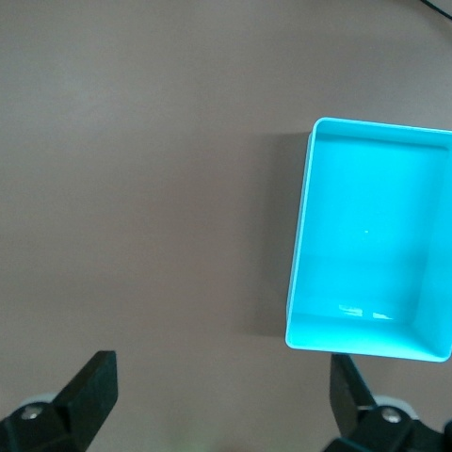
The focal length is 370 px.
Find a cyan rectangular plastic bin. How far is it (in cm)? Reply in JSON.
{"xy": [394, 198], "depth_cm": 57.7}
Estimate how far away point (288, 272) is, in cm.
60.1
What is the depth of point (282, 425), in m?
0.656
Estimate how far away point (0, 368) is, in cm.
63.8
